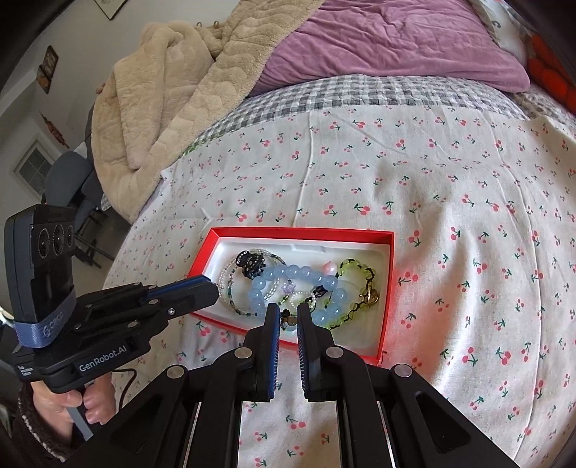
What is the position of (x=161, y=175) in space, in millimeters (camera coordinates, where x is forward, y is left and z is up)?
(481, 330, 201)

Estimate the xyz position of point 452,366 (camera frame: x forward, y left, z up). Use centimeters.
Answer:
(11.7, -12.3, -8.5)

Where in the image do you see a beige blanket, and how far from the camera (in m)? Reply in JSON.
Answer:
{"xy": [172, 90], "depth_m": 0.530}

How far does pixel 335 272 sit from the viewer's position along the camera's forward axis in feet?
0.544

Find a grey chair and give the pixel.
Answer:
(68,179)

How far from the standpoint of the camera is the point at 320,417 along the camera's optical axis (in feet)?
0.472

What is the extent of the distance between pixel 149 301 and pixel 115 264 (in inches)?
17.58

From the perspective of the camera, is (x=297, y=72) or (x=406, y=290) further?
(x=297, y=72)

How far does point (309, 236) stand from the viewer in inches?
7.21

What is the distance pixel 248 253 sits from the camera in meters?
0.193

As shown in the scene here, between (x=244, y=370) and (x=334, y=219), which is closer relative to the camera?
(x=244, y=370)

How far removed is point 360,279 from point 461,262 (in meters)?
0.099

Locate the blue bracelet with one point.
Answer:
(298,284)

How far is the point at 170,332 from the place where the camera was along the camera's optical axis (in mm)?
234

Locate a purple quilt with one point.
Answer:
[396,39]

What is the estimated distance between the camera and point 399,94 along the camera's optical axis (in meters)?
0.265

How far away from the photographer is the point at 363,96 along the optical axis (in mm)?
287

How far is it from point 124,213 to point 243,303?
2.209 ft

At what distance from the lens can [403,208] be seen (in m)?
0.205

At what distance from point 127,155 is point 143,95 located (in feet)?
0.693

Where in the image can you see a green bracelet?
(360, 284)

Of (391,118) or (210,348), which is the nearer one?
(210,348)
